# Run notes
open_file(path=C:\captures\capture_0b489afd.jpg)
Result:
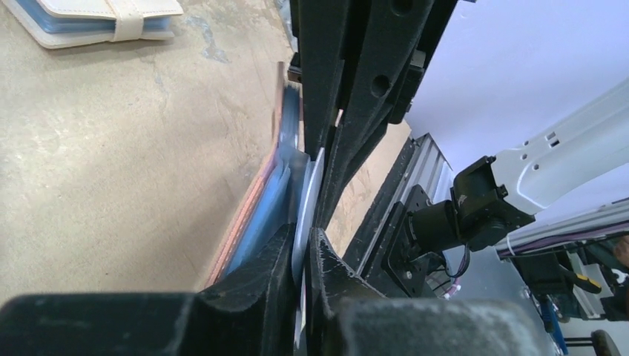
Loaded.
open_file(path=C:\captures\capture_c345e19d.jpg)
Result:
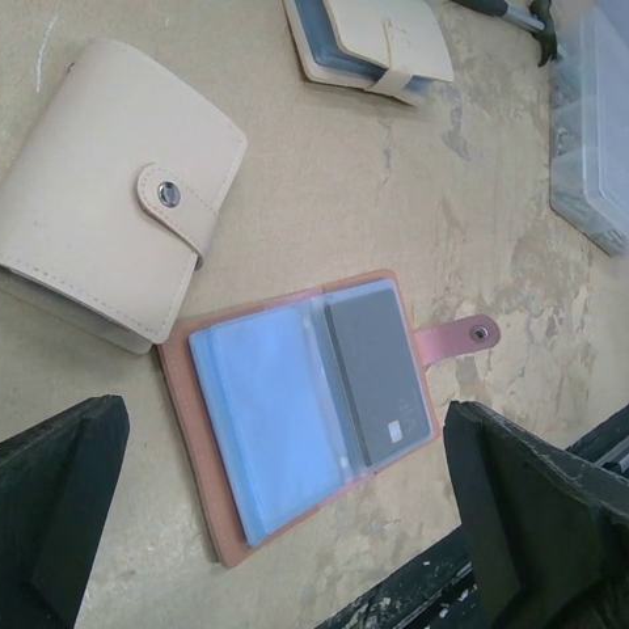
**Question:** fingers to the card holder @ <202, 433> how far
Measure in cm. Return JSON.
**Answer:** {"answer_cm": 9.8}

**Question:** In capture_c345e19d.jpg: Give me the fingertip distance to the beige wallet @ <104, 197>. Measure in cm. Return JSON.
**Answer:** {"answer_cm": 11.0}

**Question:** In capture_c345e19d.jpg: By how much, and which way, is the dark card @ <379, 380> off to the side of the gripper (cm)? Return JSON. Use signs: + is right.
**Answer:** {"right_cm": 4.3}

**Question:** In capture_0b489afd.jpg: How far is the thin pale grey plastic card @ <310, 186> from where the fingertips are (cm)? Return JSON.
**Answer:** {"answer_cm": 2.3}

